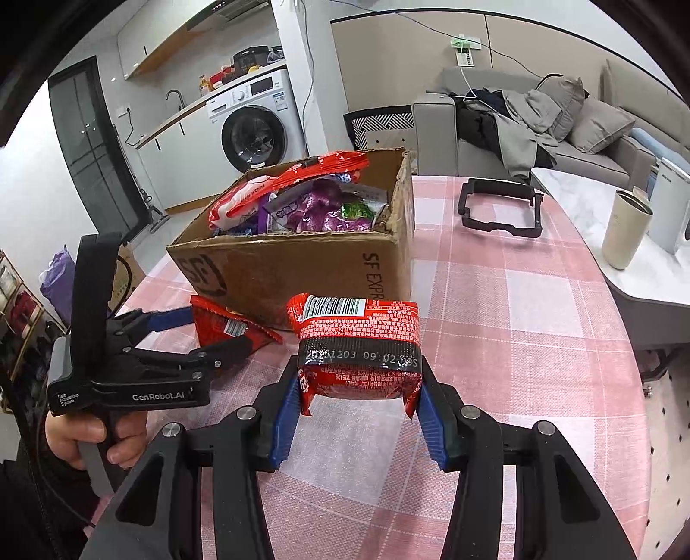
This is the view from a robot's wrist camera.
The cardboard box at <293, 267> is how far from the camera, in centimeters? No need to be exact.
18
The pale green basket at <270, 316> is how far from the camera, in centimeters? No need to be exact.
Not in frame.
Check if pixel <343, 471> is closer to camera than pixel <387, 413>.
Yep.
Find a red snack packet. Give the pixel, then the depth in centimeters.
<358, 340>, 10 cm
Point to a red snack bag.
<216, 323>
